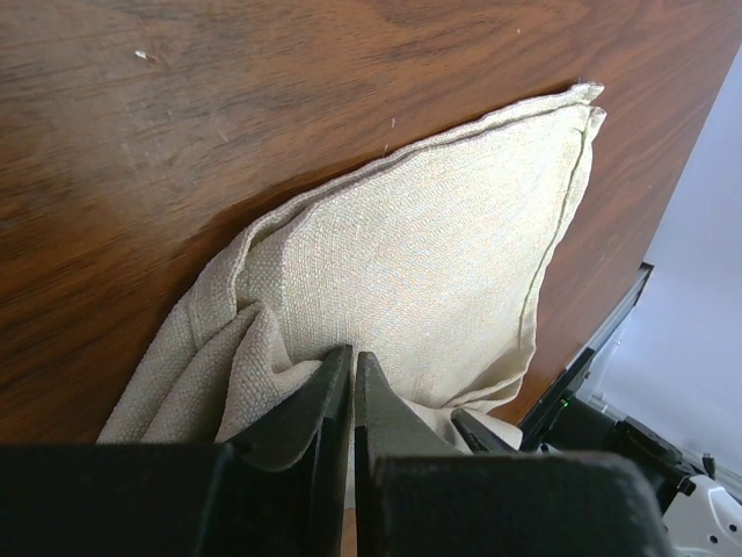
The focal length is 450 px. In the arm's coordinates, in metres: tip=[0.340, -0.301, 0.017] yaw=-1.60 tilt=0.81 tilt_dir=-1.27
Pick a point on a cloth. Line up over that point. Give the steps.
Cloth: pixel (413, 260)
Where the gripper would land: (340, 347)
Offset right in the picture ≈ 0.035 m
Offset up in the picture ≈ 0.019 m
Picture right, in the arm's axes = (cos(yaw), sin(yaw)) = (cos(-1.60), sin(-1.60)) = (-0.029, -1.000)
Picture up, in the arm's axes = (-sin(yaw), cos(yaw)) = (1.000, -0.029)
Move = offset right × picture right + offset up × picture up = 0.035 × (-0.029, -1.000) + 0.019 × (1.000, -0.029) = (0.018, -0.036) m
Target = tip + move = (0.340, -0.301) + (0.018, -0.036) = (0.358, -0.337) m
Length of the move = √(0.018² + (-0.036)²) = 0.040 m
Lined up to begin with (within 0.02 m)? 0.040 ≥ 0.02, so no
